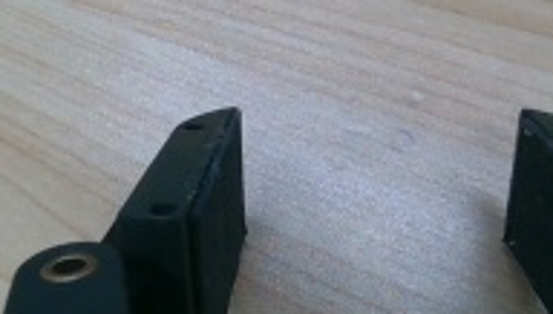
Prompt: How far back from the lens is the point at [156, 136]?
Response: 4.8 inches

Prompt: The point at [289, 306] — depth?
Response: 4.1 inches

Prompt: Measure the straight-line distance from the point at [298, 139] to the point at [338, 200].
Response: 0.6 inches

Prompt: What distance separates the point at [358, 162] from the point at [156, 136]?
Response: 1.5 inches

